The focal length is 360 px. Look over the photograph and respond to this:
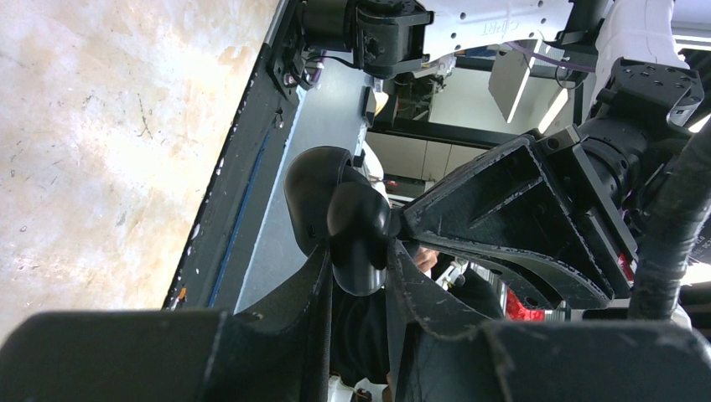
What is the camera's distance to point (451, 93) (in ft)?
16.192

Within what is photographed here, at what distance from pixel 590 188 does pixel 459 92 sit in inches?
200.50

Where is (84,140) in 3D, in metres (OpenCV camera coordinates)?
(-0.156, -0.034, 0.201)

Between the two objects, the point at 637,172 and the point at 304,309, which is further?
the point at 637,172

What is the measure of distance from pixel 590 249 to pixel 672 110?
0.150m

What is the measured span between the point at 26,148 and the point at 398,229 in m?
0.184

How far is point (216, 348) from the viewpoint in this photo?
1.30 inches

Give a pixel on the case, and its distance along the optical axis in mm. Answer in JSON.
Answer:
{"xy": [357, 239], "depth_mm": 126}

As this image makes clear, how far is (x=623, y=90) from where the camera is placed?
263 mm

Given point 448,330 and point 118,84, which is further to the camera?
point 118,84

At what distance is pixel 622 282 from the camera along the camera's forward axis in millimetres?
186

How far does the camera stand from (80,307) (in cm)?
21.8

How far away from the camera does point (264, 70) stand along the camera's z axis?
389 millimetres

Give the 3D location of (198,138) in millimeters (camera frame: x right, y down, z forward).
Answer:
(-137, -52, 302)

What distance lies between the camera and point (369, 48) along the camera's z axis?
0.403m

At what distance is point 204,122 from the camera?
0.307 meters

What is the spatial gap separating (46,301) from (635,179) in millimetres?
367

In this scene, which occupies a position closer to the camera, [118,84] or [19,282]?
[19,282]
